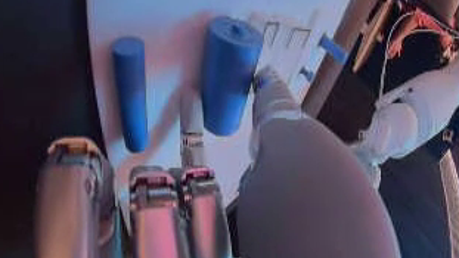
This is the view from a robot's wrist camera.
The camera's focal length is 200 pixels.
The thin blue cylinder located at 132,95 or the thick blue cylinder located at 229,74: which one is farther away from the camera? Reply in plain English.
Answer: Between the thin blue cylinder located at 132,95 and the thick blue cylinder located at 229,74, the more distant from the lens is the thick blue cylinder.
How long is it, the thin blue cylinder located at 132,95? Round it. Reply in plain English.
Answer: The length of the thin blue cylinder located at 132,95 is about 5 centimeters.
